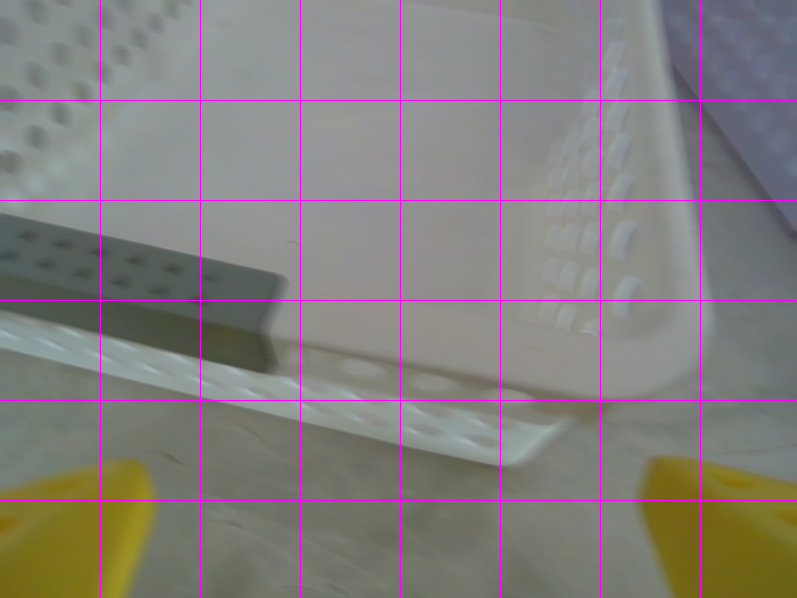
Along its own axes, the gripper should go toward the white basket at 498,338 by 0.015 m right and 0.037 m up.
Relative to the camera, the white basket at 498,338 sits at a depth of 0.070 m.
